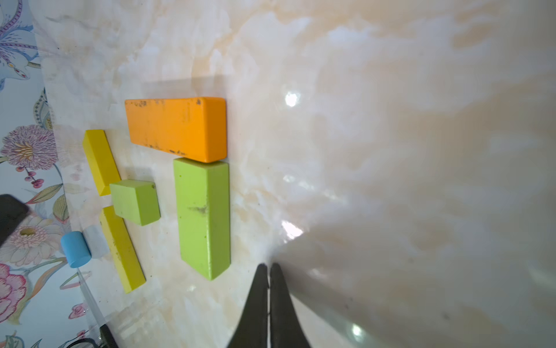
In the real world, how wide is the yellow block @ (132, 277)? In cm, please. 2.5
Figure out the length of the lime green block @ (201, 179). In cm, please. 5.9
Along its longest axis, how long is the yellow block @ (132, 277)? In cm, please. 8.9
What's the straight distance from the orange block @ (180, 127) over to the lime green block @ (201, 179)? In cm, please. 2.7
